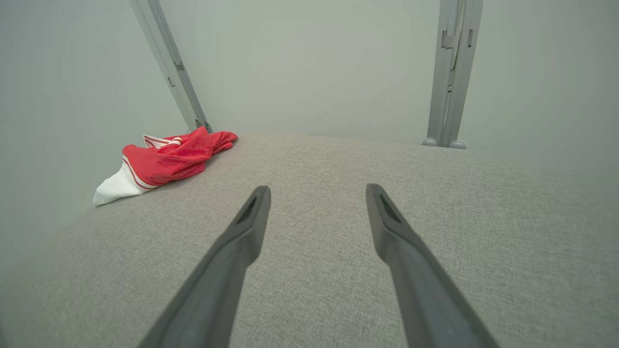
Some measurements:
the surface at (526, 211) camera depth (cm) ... 23.4
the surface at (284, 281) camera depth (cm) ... 21.9
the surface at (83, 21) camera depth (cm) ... 69.1
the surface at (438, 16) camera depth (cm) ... 51.1
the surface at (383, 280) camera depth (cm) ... 20.1
